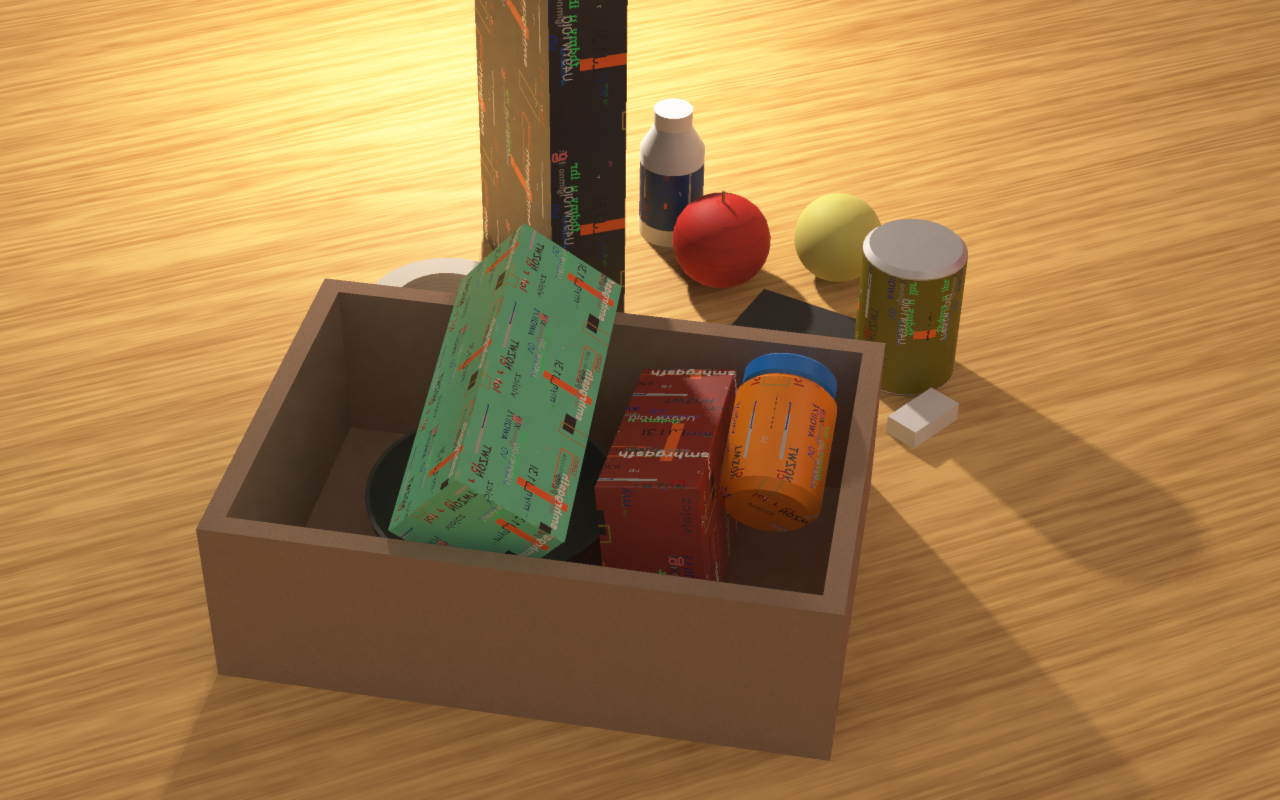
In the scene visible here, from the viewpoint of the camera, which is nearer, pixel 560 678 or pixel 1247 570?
pixel 560 678

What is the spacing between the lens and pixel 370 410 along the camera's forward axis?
4.952ft

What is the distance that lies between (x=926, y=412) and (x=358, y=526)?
40.6cm

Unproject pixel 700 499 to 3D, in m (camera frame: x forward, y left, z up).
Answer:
(1.278, -0.036, -0.059)

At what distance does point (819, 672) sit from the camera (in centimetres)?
124.2

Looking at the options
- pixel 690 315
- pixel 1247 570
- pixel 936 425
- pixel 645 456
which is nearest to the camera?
pixel 645 456

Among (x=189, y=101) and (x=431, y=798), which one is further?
(x=189, y=101)

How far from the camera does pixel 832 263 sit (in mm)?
1637

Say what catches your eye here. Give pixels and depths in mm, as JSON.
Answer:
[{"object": "jar", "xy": [779, 443], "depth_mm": 1315}, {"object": "ball", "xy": [834, 236], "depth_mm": 1629}]

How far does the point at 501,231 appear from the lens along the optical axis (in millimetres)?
1656

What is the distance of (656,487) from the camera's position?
50.14 inches

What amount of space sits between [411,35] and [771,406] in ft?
2.57

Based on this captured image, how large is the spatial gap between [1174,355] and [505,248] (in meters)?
0.55

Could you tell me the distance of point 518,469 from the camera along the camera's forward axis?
1.25 metres

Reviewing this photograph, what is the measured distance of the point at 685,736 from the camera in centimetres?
129.4

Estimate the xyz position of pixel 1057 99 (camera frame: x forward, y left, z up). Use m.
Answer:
(1.899, -0.367, 0.264)

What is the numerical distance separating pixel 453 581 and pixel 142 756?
21.8 centimetres

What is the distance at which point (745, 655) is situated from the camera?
4.082 feet
